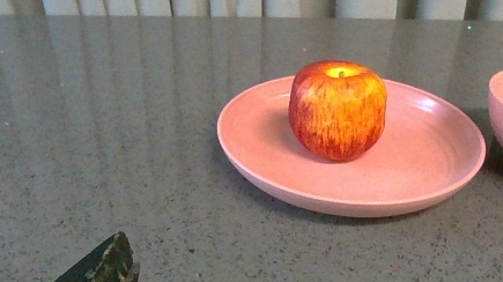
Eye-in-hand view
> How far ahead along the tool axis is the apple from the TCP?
7.8 inches.
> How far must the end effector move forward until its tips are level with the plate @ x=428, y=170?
7.8 inches.
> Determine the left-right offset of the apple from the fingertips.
1.3 inches right.
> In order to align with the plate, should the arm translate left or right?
Right.
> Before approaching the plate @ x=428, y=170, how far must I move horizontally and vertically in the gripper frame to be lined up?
3.9 inches right, 4.4 inches down.
